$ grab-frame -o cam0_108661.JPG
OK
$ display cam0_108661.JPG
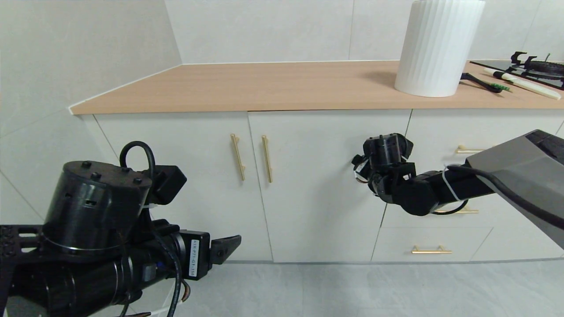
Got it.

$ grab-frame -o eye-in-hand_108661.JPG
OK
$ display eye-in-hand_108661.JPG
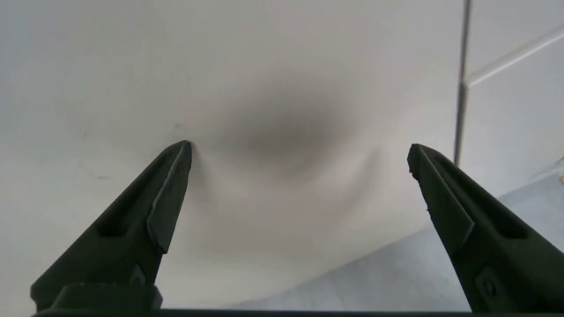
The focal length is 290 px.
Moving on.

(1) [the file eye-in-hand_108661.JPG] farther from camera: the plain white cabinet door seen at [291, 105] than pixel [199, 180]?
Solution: nope
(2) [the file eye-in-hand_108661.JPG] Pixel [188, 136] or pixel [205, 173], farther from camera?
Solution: pixel [205, 173]
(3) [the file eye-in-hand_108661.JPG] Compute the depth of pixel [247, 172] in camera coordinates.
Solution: 0.155 m
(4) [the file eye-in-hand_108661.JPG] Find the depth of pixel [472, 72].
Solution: 0.145 m
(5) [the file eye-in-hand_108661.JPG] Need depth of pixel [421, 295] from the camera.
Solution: 0.575 m
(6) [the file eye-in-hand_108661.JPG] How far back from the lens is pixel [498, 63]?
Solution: 0.146 m
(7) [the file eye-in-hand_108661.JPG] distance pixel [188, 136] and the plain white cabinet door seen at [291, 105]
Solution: 0.046 m
